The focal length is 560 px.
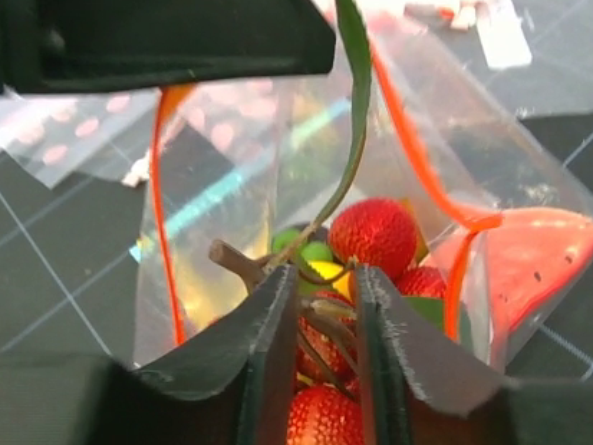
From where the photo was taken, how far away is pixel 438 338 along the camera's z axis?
0.310 ft

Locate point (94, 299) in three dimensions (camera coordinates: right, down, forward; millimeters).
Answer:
(-156, 59, 445)

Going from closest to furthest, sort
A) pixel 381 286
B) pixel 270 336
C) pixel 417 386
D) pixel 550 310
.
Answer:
1. pixel 417 386
2. pixel 270 336
3. pixel 381 286
4. pixel 550 310

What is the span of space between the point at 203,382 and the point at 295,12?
101 mm

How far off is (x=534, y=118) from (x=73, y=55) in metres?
0.41

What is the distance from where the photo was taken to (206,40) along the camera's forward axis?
0.433ft

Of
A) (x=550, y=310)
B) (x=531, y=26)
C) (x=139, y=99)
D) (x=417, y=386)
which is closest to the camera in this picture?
(x=417, y=386)

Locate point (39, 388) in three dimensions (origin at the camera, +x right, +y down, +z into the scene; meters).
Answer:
(-0.015, 0.010, 0.035)

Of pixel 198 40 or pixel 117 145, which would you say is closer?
pixel 198 40

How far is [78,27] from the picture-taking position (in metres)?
0.12

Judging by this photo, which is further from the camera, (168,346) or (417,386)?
(168,346)

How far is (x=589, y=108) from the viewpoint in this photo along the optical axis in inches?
17.21

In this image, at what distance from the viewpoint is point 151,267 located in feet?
1.47

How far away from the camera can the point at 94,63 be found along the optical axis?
0.390 ft

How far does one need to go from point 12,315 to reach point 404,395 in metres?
0.46

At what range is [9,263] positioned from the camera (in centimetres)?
49.0

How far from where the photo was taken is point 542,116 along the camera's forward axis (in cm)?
44.4

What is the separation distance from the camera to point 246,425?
73 mm

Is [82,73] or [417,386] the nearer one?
[417,386]

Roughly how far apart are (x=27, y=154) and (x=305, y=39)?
1.621 feet

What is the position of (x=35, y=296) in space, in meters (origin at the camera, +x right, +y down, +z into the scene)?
(-0.208, 0.059, 0.462)

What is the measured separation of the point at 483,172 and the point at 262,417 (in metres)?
0.38

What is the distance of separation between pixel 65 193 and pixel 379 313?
475mm
